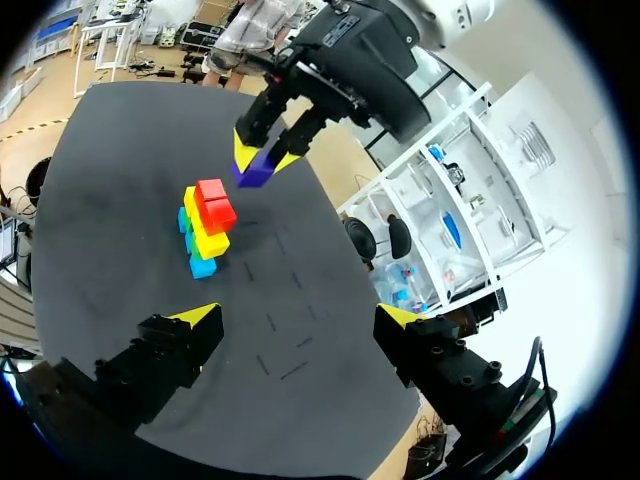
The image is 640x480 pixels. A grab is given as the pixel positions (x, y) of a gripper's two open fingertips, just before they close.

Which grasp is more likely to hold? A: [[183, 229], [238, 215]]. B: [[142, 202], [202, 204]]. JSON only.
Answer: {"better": "A", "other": "finger_hits_object"}

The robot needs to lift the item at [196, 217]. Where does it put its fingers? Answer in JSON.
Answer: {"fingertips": [[179, 220], [240, 215]]}

